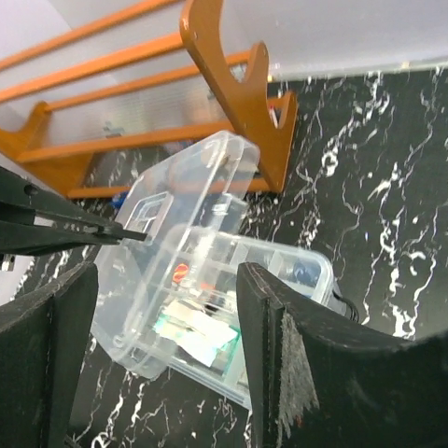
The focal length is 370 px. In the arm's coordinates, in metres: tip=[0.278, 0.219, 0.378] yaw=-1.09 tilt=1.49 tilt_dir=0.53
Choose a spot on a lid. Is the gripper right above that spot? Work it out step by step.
Lid: pixel (195, 189)
Where the gripper would land: (337, 395)
Offset right in the image: about -0.016 m
Offset up in the image: about 0.091 m
Image right, in the arm's axes = (cos(yaw), sin(yaw)) = (cos(-1.09), sin(-1.09)) = (0.462, -0.887)
Image up, in the arm's axes = (-sin(yaw), cos(yaw)) = (0.887, 0.462)
Move = offset right * image right + offset up * image up = -0.016 * (0.462, -0.887) + 0.091 * (0.887, 0.462) = (0.073, 0.056) m
Goal = tip + move = (0.278, 0.219) + (0.073, 0.056) = (0.351, 0.275) m
Length of the move = sqrt(0.073^2 + 0.056^2) = 0.092 m
Lined up (within 0.02 m)? 0.092 >= 0.02, so no
